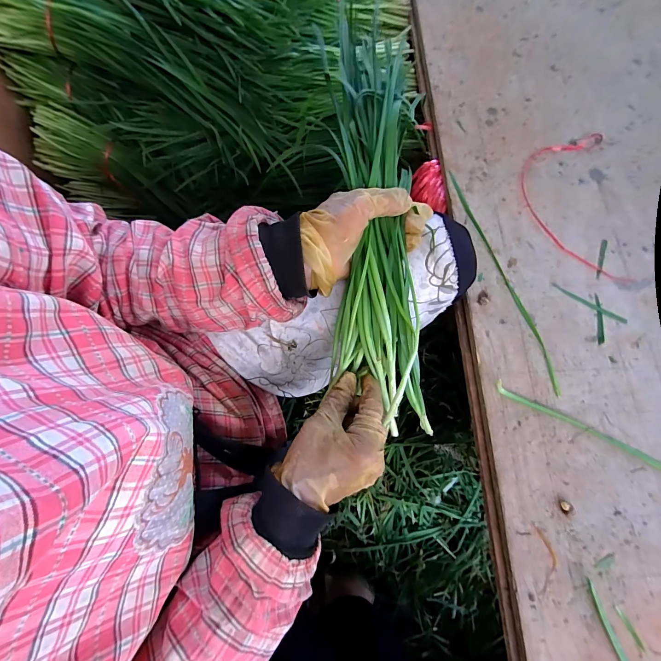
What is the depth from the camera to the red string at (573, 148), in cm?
41.4
